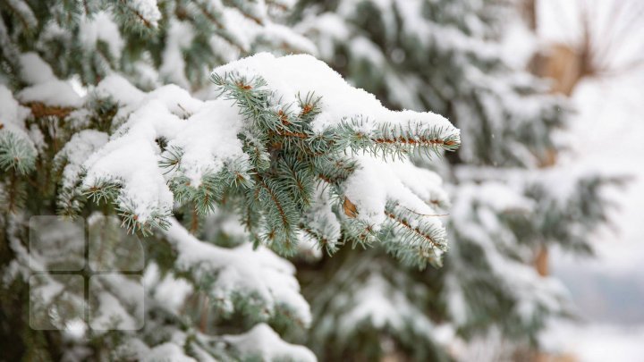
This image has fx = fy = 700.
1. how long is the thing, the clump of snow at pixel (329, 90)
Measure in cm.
25 cm
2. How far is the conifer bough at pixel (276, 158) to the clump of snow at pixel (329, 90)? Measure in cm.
9 cm
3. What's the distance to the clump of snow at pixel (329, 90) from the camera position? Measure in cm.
71 cm
